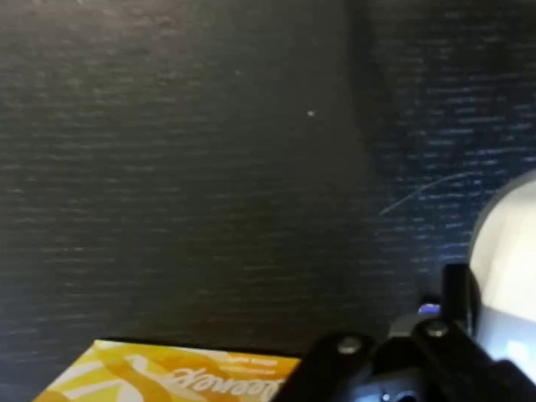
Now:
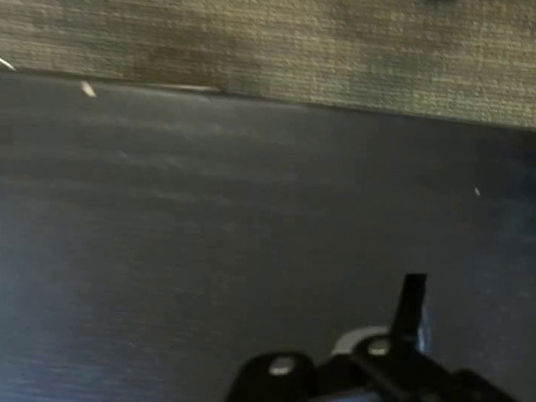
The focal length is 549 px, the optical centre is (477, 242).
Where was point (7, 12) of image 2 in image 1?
out of view
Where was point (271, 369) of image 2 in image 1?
on the gripper
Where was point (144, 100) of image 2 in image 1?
out of view
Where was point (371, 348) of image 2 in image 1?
on the gripper
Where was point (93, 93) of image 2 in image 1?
out of view
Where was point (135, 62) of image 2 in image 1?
out of view
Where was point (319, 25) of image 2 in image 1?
out of view
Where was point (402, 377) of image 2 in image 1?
on the gripper
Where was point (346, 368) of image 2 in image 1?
on the gripper
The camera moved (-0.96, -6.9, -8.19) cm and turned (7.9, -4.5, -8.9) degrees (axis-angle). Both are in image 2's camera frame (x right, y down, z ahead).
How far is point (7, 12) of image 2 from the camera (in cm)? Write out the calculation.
Match in image 1: out of view, so can't triangulate
Depth by eye ≈ 95.0 cm
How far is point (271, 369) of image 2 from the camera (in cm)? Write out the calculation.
Match in image 1: it moves with the camera, so can't triangulate
Depth by eye ≈ 10.5 cm
